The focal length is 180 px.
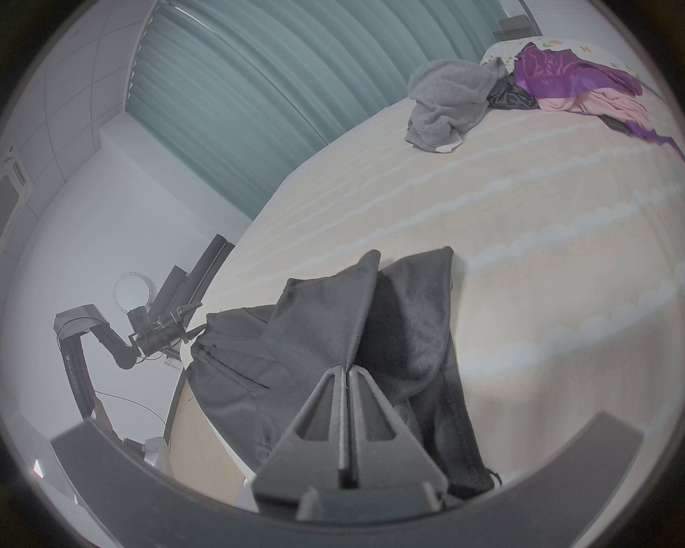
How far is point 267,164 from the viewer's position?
1.663 metres

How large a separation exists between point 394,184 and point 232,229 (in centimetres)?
261.1

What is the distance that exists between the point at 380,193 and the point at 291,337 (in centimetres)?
24.2

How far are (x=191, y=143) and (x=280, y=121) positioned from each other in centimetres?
124.0

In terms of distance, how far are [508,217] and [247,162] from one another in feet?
7.383

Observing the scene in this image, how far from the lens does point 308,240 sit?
341mm

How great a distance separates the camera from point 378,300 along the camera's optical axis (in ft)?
0.454

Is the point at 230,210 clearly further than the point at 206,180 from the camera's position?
Yes

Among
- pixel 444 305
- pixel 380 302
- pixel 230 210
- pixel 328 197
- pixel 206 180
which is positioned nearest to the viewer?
pixel 444 305

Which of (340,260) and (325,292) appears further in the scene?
(340,260)

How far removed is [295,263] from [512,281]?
0.301 meters

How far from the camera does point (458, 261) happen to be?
5.37 inches

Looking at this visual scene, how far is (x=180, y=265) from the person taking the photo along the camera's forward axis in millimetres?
1799

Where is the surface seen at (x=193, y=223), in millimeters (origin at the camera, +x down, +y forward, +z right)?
(-631, 1887, -1862)

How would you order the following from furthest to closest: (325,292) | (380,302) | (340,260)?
(340,260) > (325,292) > (380,302)

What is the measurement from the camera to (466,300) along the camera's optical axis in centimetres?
11.7

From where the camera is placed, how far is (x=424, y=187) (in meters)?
0.214

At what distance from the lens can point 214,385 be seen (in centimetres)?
25.6

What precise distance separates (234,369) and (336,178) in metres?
0.494

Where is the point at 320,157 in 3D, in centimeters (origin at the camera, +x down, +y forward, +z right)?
(-66.2, 94.0, -12.2)

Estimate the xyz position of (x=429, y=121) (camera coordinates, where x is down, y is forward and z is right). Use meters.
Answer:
(-0.226, 0.209, 0.130)

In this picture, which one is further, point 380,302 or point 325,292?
point 325,292

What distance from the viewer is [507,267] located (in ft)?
0.350
